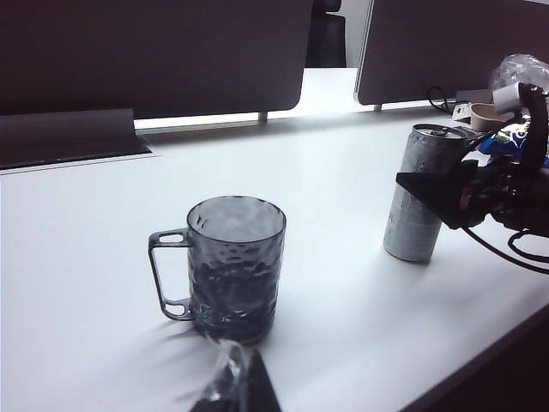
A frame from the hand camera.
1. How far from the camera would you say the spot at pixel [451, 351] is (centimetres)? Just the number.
32.7
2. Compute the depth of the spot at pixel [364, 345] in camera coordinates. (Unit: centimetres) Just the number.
32.4
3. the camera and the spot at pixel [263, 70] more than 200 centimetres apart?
No
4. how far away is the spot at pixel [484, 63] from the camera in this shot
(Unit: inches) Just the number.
47.2
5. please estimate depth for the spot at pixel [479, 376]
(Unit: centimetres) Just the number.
32.3
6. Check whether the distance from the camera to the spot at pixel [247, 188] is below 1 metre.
Yes
